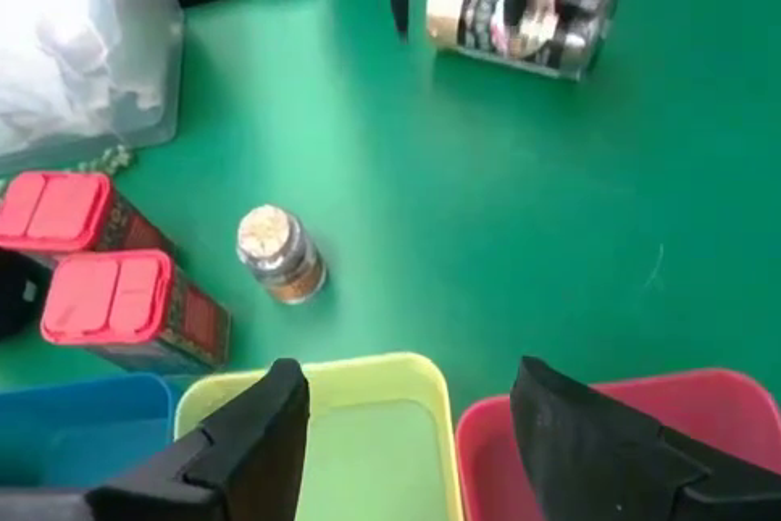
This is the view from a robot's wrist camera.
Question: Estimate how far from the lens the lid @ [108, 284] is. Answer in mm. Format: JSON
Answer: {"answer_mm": 230}

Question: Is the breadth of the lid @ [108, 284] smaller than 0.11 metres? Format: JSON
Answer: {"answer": true}

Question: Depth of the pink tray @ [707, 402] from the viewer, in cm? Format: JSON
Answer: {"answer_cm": 20.5}

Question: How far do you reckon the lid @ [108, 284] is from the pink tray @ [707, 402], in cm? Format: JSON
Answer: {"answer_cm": 25.4}

